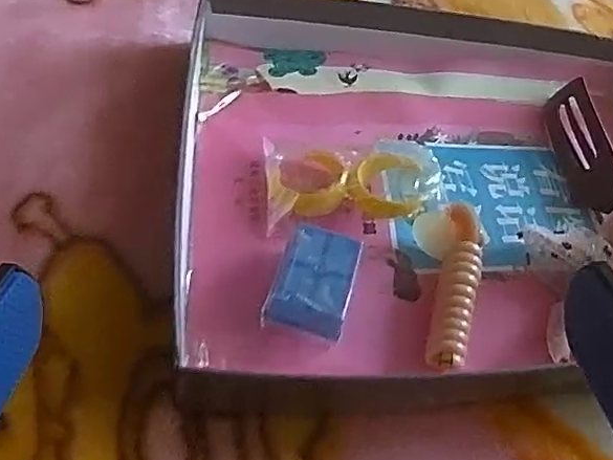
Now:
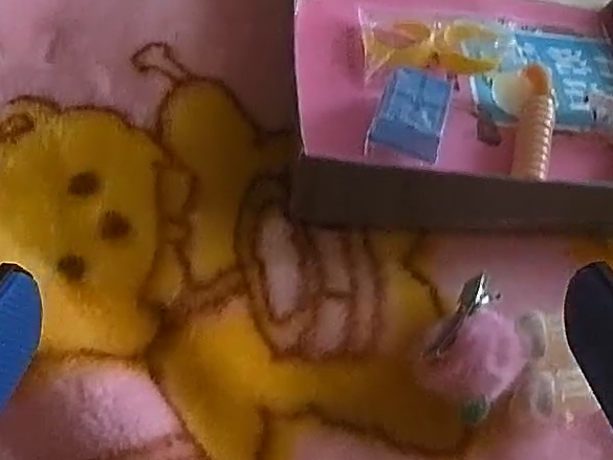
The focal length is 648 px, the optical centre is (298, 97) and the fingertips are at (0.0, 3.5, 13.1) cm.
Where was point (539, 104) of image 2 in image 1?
[463, 253]
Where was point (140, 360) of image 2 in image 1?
out of view
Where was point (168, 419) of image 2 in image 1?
out of view
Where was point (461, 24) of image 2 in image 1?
[380, 153]
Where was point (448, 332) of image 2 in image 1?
out of view
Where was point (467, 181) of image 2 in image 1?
[368, 382]
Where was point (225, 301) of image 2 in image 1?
out of view
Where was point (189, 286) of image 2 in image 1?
out of view
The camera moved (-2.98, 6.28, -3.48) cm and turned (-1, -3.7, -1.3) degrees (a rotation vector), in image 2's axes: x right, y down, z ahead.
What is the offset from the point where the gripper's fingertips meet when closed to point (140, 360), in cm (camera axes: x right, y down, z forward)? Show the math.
Match in image 1: out of view, so can't triangulate
Estimated depth: about 19.9 cm
Right of the camera: about -5.3 cm
Down from the camera: about 8.8 cm
Offset = (right, down, depth) - fingertips = (-5.3, 8.8, 19.9) - (0.0, 3.5, 13.1) = (-5.3, 5.3, 6.8) cm
If I closed now, would that point be between the fingertips? no
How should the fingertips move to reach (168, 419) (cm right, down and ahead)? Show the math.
Match in image 1: out of view, so can't triangulate
Estimated depth: about 18.1 cm
Right of the camera: about -4.1 cm
Down from the camera: about 10.1 cm
Offset = (right, down, depth) - fingertips = (-4.1, 10.1, 18.1) - (0.0, 3.5, 13.1) = (-4.1, 6.6, 5.0) cm
If I closed now, would that point be between the fingertips? no
